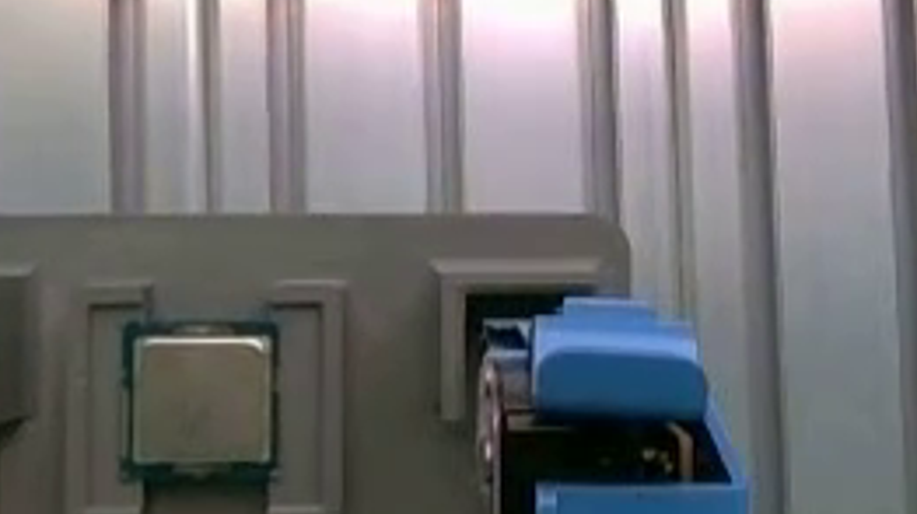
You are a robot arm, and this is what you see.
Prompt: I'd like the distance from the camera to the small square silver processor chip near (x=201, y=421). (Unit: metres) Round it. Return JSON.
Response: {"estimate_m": 0.32}

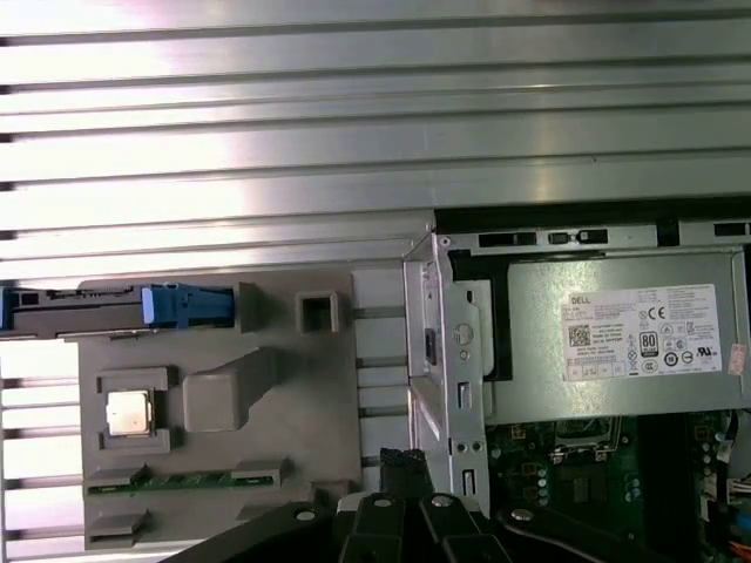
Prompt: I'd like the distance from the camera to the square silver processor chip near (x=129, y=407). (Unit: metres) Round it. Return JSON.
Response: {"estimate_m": 0.35}

